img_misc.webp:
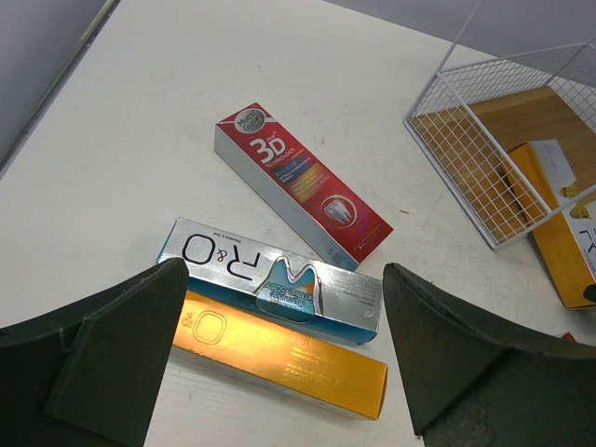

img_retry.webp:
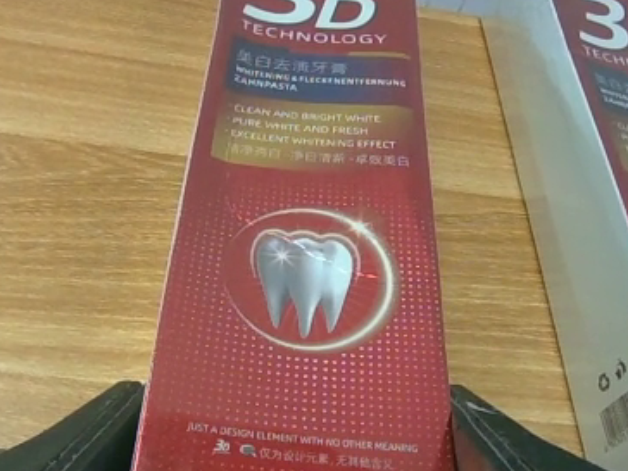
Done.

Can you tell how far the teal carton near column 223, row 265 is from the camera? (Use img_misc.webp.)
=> 11.5 inches.
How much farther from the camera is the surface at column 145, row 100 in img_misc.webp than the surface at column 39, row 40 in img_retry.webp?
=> 6.9 inches.
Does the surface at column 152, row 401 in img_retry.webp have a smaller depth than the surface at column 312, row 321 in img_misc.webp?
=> Yes.
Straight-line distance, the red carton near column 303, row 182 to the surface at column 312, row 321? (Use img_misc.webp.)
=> 5.1 inches.
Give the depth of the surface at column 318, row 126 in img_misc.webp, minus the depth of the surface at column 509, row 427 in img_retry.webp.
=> 12.9 inches.
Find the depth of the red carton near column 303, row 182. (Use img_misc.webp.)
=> 13.6 inches.
